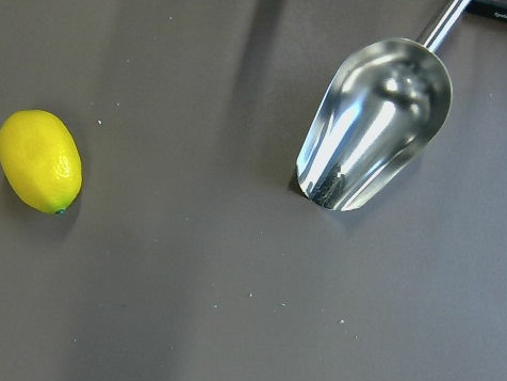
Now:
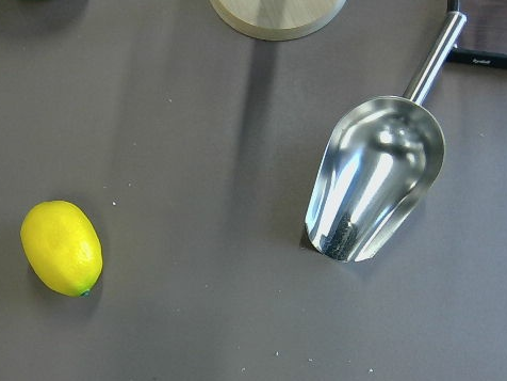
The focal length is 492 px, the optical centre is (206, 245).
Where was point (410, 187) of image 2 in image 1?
[409, 140]
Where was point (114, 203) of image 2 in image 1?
[99, 122]
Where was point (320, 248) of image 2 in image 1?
[307, 193]
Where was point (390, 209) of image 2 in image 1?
[384, 161]
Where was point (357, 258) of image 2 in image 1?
[344, 208]
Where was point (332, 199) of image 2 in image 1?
[327, 144]
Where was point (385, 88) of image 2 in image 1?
[398, 31]
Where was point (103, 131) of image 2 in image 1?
[95, 43]
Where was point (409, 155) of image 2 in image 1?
[413, 106]
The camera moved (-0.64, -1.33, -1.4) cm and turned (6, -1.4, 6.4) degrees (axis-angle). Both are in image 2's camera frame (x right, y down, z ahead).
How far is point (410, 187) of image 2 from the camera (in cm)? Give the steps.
Match in image 1: (409, 140)
Lens distortion: small
With the camera's turn undone = (409, 140) rotated by (-6, 1.4, -6.4) degrees = (409, 170)
Parallax in y = 170 - 187 = -17 px
Pixels from centre = 170 - 245 = -75 px
Depth = (focal length * move down - pixels from centre * move ahead) / parallax = (492 * (-1.33) - (-75) * (-1.4)) / (-17) = (-654.36 - 105) / (-17) = -759.36 / (-17) = 44.7 cm
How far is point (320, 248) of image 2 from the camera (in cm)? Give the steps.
Match in image 1: (307, 193)
Lens distortion: small
With the camera's turn undone = (307, 193) rotated by (-6, 1.4, -6.4) degrees = (315, 233)
Parallax in y = 233 - 248 = -15 px
Pixels from centre = 233 - 245 = -12 px
Depth = (focal length * move down - pixels from centre * move ahead) / parallax = (492 * (-1.33) - (-12) * (-1.4)) / (-15) = (-654.36 - 16.8) / (-15) = -671.16 / (-15) = 44.7 cm
